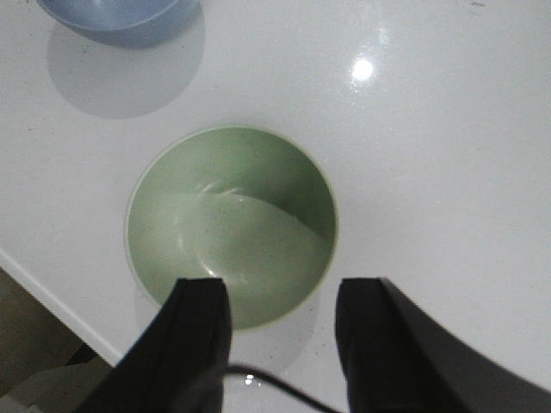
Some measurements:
Query: How far is the point at [133, 99] from me, looking through this camera?
Result: 35.2 cm
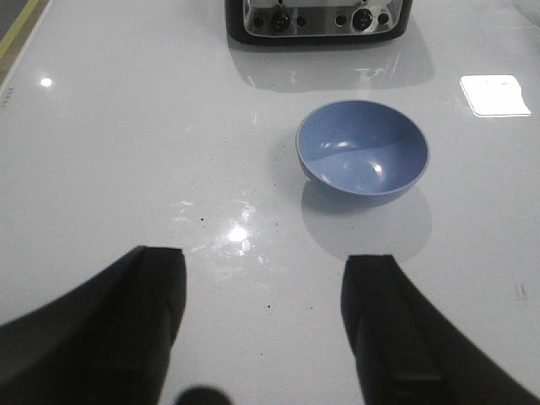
Query: How far is the point at [62, 107] from me, looking through this camera?
Result: 54.5 cm
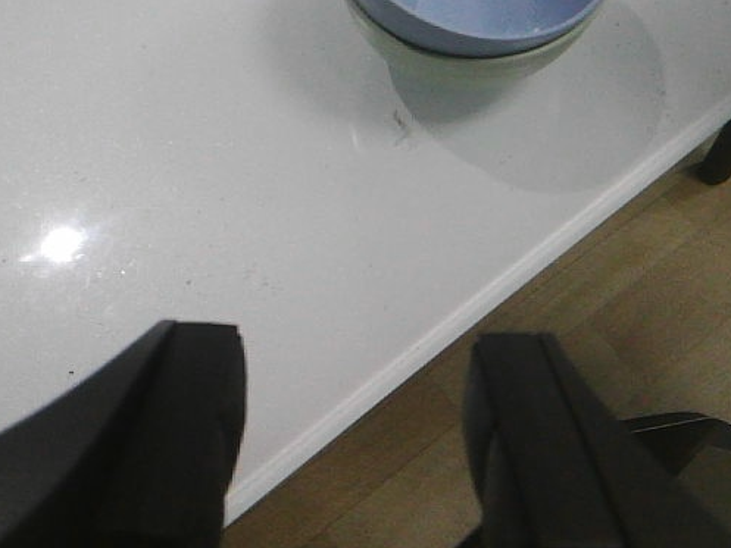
Query: How far is the point at [272, 174] from me, looking through this camera?
Result: 36.0 cm
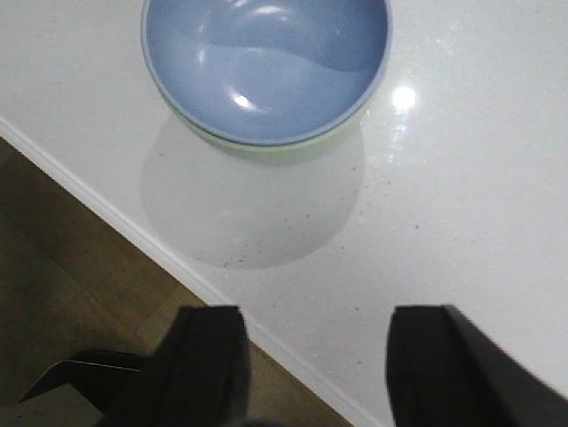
Query: How far is the point at [479, 2] from me, looking through this camera?
Result: 38.8 cm
